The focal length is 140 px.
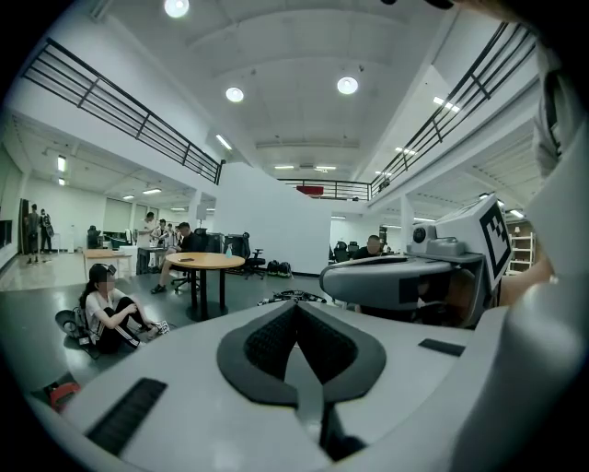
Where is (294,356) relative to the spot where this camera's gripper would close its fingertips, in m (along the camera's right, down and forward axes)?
(-0.008, 1.096, 0.921)

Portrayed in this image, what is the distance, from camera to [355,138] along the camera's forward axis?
203.16 inches

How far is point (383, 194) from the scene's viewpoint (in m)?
3.886

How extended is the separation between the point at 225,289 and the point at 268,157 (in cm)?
721.7

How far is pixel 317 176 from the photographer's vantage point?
8.084 m

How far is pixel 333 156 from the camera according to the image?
6645mm

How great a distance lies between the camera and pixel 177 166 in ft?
9.240

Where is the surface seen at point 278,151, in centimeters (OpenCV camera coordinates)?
(-82.3, -425.4, 669.1)

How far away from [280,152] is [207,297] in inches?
283.86

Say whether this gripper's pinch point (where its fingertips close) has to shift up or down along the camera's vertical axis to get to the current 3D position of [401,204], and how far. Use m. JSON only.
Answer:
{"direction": "up", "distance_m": 0.775}

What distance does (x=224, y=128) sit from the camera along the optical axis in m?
4.201

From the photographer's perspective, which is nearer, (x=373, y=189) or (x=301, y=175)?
(x=373, y=189)

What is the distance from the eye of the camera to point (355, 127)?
4.508 m

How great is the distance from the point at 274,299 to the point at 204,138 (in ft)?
17.462

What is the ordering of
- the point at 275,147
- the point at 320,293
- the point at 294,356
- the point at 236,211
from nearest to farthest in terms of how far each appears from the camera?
the point at 294,356 → the point at 320,293 → the point at 236,211 → the point at 275,147

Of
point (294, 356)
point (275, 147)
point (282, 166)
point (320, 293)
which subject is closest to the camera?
point (294, 356)

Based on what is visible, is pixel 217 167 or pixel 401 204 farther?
pixel 217 167

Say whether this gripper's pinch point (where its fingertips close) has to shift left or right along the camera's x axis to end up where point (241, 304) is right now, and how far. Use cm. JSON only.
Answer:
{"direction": "left", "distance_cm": 82.6}

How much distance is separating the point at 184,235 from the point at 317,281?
323.1 centimetres

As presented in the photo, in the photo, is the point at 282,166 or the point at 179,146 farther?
the point at 282,166

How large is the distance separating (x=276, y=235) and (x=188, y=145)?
12.594ft

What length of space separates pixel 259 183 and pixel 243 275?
2858 millimetres

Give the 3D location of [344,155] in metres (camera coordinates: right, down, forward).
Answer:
(2.615, -3.977, 6.398)

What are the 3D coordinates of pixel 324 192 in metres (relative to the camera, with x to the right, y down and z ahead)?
(1.325, -1.749, 5.840)

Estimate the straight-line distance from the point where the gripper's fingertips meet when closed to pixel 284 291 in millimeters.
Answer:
2520

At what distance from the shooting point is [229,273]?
3.526 m

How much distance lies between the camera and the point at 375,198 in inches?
175.69
